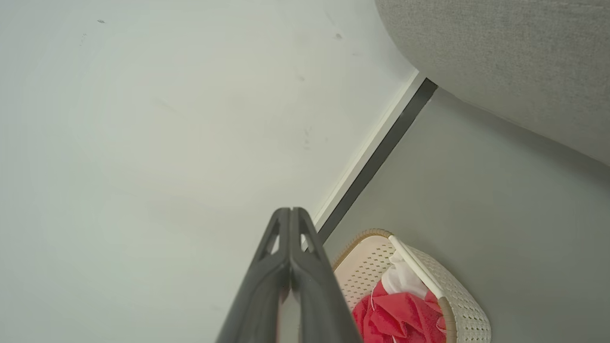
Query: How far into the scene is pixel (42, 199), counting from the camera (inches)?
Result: 20.9 in.
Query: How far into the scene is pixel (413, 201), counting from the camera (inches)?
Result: 22.3 in.
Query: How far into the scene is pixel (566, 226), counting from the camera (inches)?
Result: 13.8 in.
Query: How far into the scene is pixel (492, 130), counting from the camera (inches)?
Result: 18.8 in.
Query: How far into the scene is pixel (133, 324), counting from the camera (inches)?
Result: 28.8 in.
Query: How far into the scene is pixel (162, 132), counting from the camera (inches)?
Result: 20.7 in.
